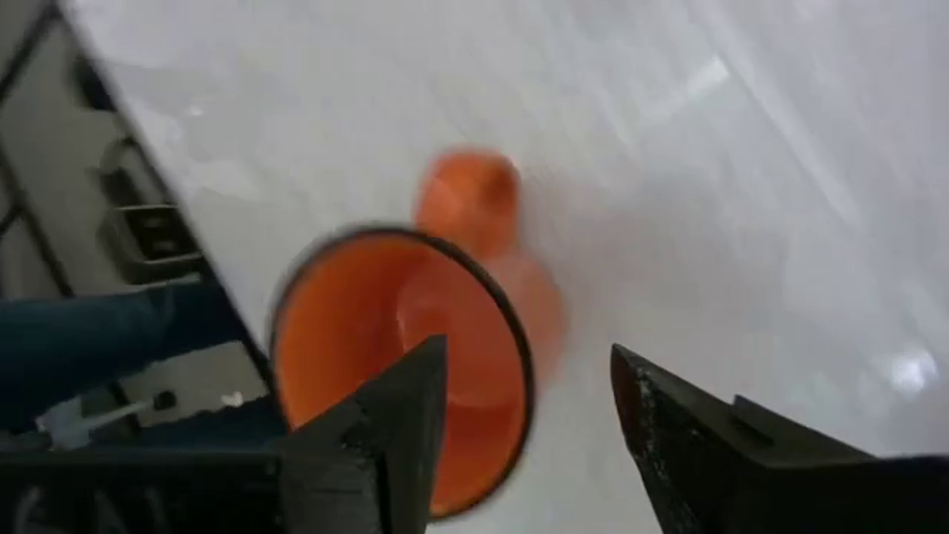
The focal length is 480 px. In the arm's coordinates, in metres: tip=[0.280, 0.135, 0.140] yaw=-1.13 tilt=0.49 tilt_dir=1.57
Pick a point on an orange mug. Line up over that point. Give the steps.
Orange mug: pixel (396, 284)
Where the gripper would land: (623, 268)
Offset right in the picture ~ -0.105 m
Offset up in the picture ~ -0.010 m
Picture right, in the arm's axes = (cos(yaw), sin(yaw)) = (cos(-1.13), sin(-1.13)) = (0.427, -0.904)
Picture up, in the arm's axes = (-sin(yaw), cos(yaw)) = (0.904, 0.427)
Move = offset right * picture right + offset up * picture up = -0.105 * (0.427, -0.904) + (-0.010) * (0.904, 0.427) = (-0.054, 0.091) m
Goal = tip + move = (0.280, 0.135) + (-0.054, 0.091) = (0.226, 0.226) m
Distance to move = sqrt((-0.054)**2 + 0.091**2) = 0.106 m
Already lined up (within 0.02 m)? 0.106 >= 0.02, so no
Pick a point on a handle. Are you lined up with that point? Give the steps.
Handle: pixel (469, 205)
Where the gripper would land: (623, 268)
Offset right in the picture ~ -0.044 m
Offset up in the picture ~ 0.032 m
Picture right, in the arm's axes = (cos(yaw), sin(yaw)) = (cos(-1.13), sin(-1.13)) = (0.427, -0.904)
Picture up, in the arm's axes = (-sin(yaw), cos(yaw)) = (0.904, 0.427)
Move = offset right * picture right + offset up * picture up = -0.044 * (0.427, -0.904) + 0.032 * (0.904, 0.427) = (0.010, 0.053) m
Goal = tip + move = (0.280, 0.135) + (0.010, 0.053) = (0.290, 0.188) m
Distance to move = sqrt(0.010**2 + 0.053**2) = 0.054 m
Lined up (within 0.02 m)? 0.054 >= 0.02, so no
